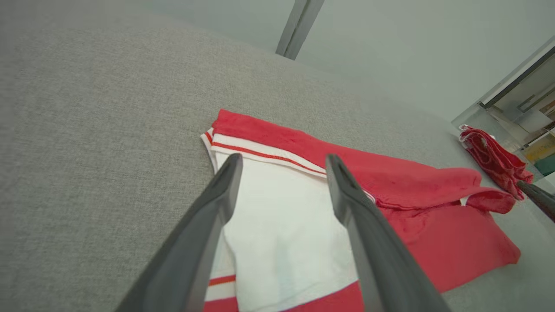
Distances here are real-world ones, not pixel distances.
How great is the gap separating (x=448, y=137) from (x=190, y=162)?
0.578 m

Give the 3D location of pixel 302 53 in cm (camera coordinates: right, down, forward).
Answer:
(8.2, -32.3, 72.3)

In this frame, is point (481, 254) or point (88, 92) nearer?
point (88, 92)

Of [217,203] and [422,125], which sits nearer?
[217,203]

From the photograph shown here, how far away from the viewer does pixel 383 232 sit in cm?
6.6

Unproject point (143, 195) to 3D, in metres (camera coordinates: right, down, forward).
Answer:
(-0.097, 0.035, 0.148)

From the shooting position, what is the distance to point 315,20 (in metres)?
0.647

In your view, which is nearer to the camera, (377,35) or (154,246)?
(154,246)

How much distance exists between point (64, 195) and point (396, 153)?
37.0 centimetres

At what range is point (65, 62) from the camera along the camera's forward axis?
0.191 m

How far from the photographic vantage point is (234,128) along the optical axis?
0.653ft

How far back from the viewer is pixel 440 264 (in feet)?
0.688

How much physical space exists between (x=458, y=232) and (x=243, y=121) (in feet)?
0.970

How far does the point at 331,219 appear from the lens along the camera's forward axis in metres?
0.187

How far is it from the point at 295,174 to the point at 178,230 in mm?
145

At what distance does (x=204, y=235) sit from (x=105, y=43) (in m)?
0.281

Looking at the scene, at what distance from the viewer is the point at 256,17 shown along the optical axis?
615mm

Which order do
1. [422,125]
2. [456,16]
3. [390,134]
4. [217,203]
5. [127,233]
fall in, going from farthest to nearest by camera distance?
[456,16], [422,125], [390,134], [127,233], [217,203]

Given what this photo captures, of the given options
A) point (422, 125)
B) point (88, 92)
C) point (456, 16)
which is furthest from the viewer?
point (456, 16)

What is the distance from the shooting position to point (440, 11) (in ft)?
2.198

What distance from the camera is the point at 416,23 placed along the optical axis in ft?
2.261

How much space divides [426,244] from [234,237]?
0.205 m

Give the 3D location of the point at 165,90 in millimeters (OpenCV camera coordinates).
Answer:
(-117, -59, 216)
